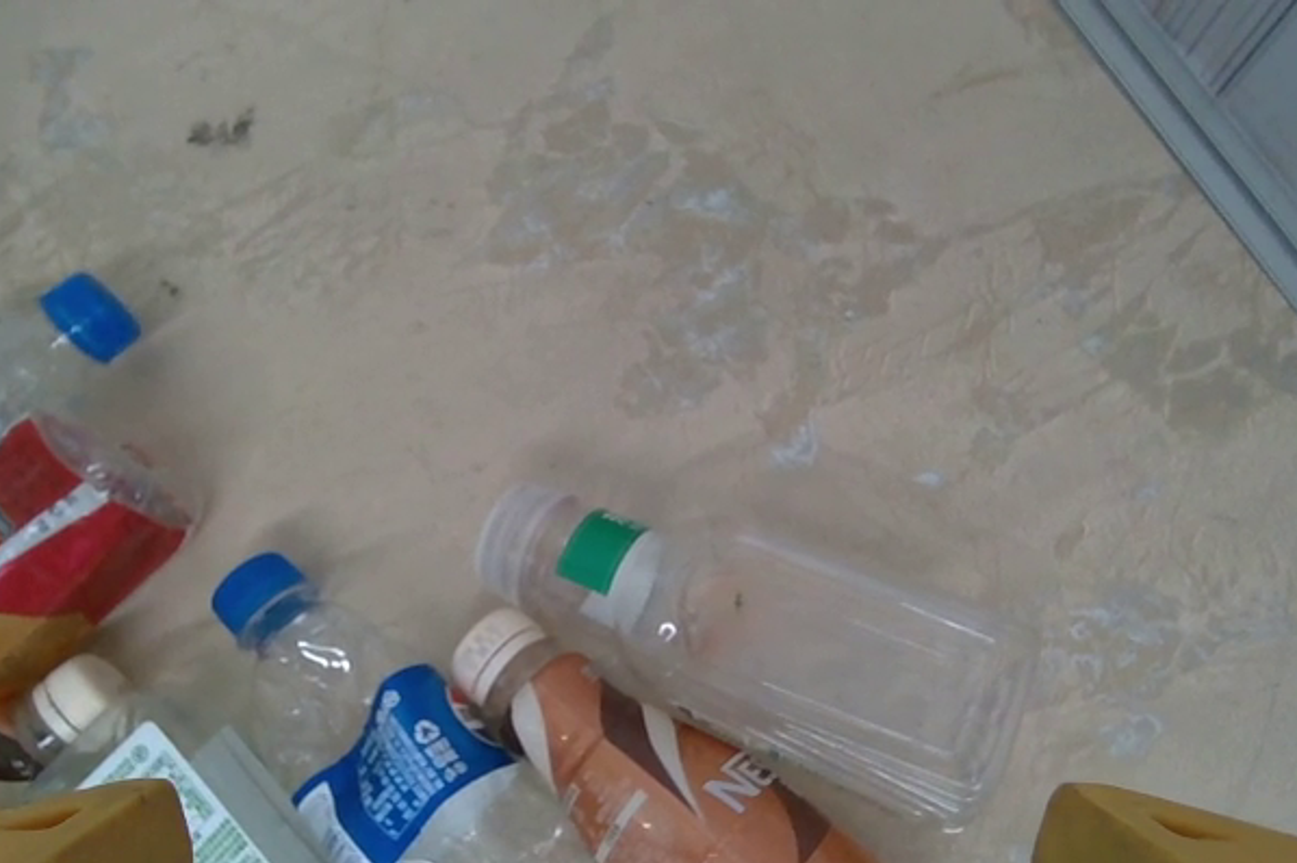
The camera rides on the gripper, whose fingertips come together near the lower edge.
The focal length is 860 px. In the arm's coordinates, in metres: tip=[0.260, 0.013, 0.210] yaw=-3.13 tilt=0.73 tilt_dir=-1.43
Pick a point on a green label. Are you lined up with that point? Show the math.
Green label: at (597, 547)
Going straight down, the gripper lands at: (678, 769)
Offset right in the picture ≈ -0.023 m
Offset up in the picture ≈ 0.064 m
Picture right, in the arm's axes = (cos(yaw), sin(yaw)) = (cos(-3.13), sin(-3.13)) = (-1.000, -0.012)
Picture up, in the arm's axes = (-sin(yaw), cos(yaw)) = (0.012, -1.000)
Move = offset right × picture right + offset up × picture up = -0.023 × (-1.000, -0.012) + 0.064 × (0.012, -1.000) = (0.024, -0.064) m
Target = tip + move = (0.260, 0.013) + (0.024, -0.064) = (0.284, -0.051) m
Length of the move = √(0.024² + (-0.064)²) = 0.068 m
Lined up (within 0.02 m)? 0.068 ≥ 0.02, so no
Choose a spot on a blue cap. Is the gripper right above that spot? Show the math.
Blue cap: at (81, 304)
Going straight down, the gripper lands at: (678, 769)
Offset right in the picture ≈ -0.211 m
Offset up in the picture ≈ 0.158 m
Picture right, in the arm's axes = (cos(yaw), sin(yaw)) = (cos(-3.13), sin(-3.13)) = (-1.000, -0.012)
Picture up, in the arm's axes = (-sin(yaw), cos(yaw)) = (0.012, -1.000)
Move = offset right × picture right + offset up × picture up = -0.211 × (-1.000, -0.012) + 0.158 × (0.012, -1.000) = (0.213, -0.155) m
Target = tip + move = (0.260, 0.013) + (0.213, -0.155) = (0.473, -0.142) m
Length of the move = √(0.213² + (-0.155)²) = 0.263 m
Lined up (within 0.02 m)? 0.263 ≥ 0.02, so no
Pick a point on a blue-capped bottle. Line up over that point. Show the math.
Blue-capped bottle: at (439, 829)
Going straight down, the gripper lands at: (678, 769)
Offset right in the picture ≈ -0.067 m
Offset up in the picture ≈ -0.017 m
Picture right, in the arm's axes = (cos(yaw), sin(yaw)) = (cos(-3.13), sin(-3.13)) = (-1.000, -0.012)
Picture up, in the arm's axes = (-sin(yaw), cos(yaw)) = (0.012, -1.000)
Move = offset right × picture right + offset up × picture up = -0.067 × (-1.000, -0.012) + (-0.017) × (0.012, -1.000) = (0.067, 0.018) m
Target = tip + move = (0.260, 0.013) + (0.067, 0.018) = (0.327, 0.031) m
Length of the move = √(0.067² + 0.018²) = 0.069 m
Already lined up (within 0.02 m)? 0.069 ≥ 0.02, so no
